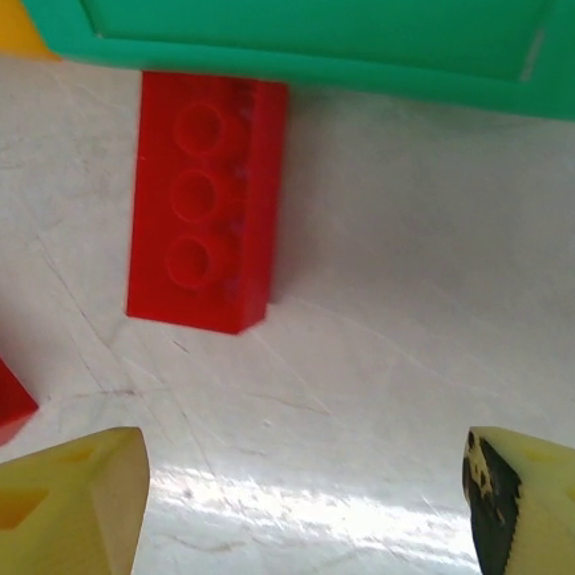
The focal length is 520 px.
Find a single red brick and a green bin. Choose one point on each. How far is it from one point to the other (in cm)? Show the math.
Single red brick: pixel (203, 218), depth ≈ 12.4 cm
Green bin: pixel (316, 17), depth ≈ 9.6 cm
Offset in the image plane ≈ 4.4 cm
Depth offset = 12.4 - 9.6 = 2.8 cm
Straight-line distance = √(offset in the image plane² + depth offset²) = √(4.4² + 2.8²) = 5.2 cm
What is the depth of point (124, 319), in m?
0.159
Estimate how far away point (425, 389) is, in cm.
13.4
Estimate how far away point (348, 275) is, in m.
0.138
